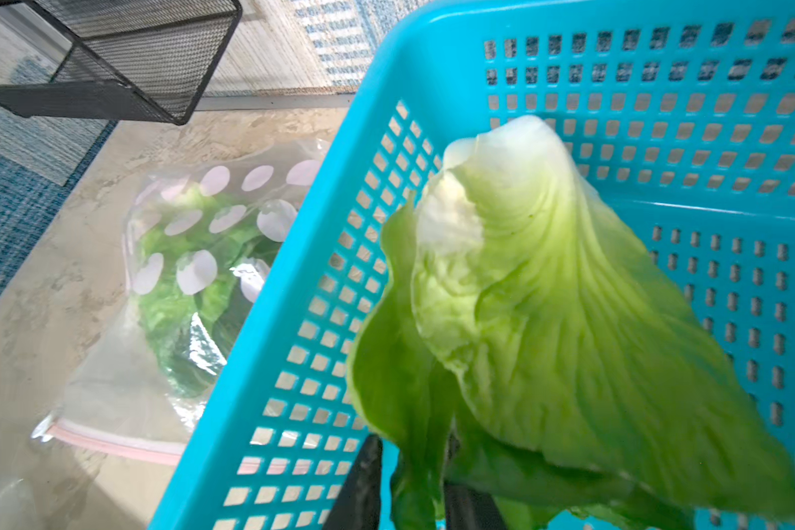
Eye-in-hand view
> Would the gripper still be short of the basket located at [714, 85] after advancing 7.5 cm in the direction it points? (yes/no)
yes
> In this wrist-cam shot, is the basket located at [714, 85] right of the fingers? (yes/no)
yes
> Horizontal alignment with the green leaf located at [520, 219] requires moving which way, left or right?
It's right for the green leaf located at [520, 219].
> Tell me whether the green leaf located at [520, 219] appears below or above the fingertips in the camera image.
The green leaf located at [520, 219] appears above the fingertips in the camera image.
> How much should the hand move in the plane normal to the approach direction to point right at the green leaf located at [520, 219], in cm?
Move the gripper 3.9 cm right and 4.6 cm up.
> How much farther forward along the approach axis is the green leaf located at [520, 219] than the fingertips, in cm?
5.8 cm from the fingertips.
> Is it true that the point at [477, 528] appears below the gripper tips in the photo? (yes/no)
Yes.
